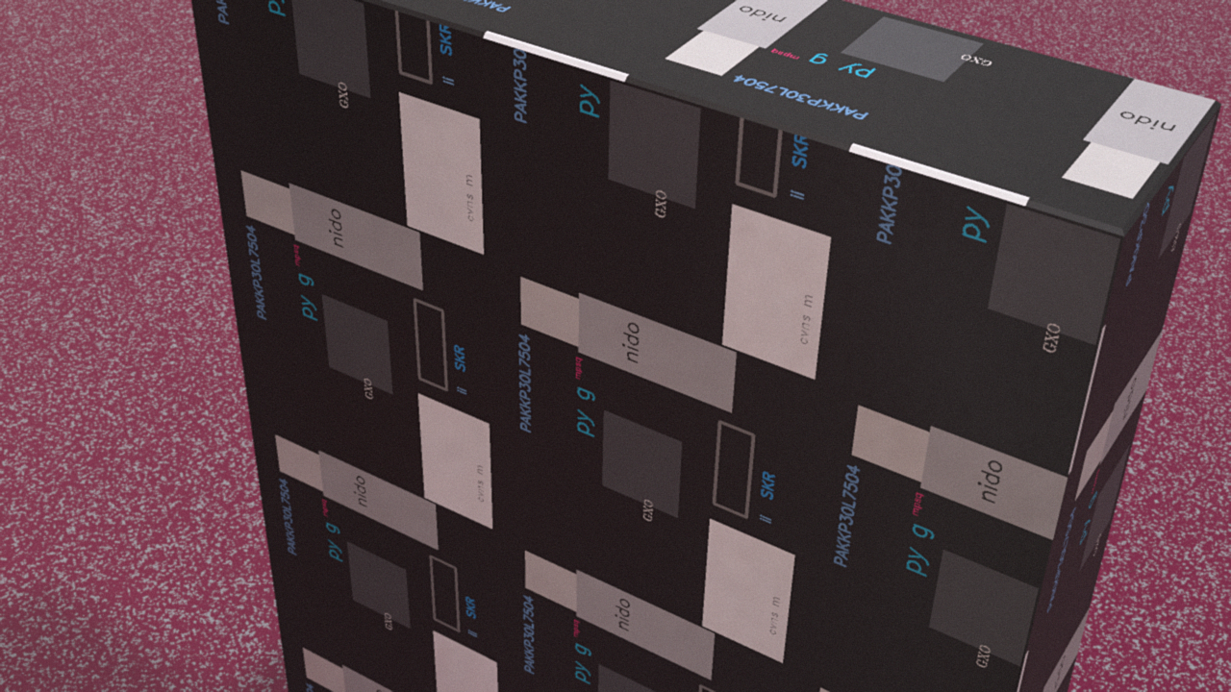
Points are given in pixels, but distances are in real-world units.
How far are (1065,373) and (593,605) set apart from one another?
0.474ft

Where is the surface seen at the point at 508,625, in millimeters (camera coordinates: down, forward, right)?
(69, 414, -27)

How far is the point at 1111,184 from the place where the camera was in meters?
0.280

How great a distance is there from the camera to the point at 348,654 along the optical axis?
1.518 ft

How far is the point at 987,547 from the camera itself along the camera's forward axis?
317mm

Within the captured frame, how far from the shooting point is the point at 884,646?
0.345m

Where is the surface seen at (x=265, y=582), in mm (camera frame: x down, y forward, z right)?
(84, 591, -124)

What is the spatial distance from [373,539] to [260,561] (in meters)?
0.186

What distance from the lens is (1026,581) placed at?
316 mm

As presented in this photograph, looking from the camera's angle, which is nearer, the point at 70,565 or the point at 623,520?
the point at 623,520

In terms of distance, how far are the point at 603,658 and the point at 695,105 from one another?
0.155 metres

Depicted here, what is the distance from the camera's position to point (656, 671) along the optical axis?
391mm

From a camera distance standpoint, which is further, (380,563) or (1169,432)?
(1169,432)

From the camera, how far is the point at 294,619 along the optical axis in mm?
469

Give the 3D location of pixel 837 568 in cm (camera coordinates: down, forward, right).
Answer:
(4.5, 34.1, 4.5)

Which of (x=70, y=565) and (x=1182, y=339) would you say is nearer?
(x=70, y=565)

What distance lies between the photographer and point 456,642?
16.95 inches

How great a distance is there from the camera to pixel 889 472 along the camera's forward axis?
32.1cm

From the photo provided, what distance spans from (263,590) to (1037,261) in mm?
378

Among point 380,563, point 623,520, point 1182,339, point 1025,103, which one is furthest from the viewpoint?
point 1182,339

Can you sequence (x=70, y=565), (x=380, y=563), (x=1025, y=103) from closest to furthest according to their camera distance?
1. (x=1025, y=103)
2. (x=380, y=563)
3. (x=70, y=565)

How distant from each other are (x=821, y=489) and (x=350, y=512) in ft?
0.476

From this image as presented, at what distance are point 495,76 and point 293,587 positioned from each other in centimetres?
19.2
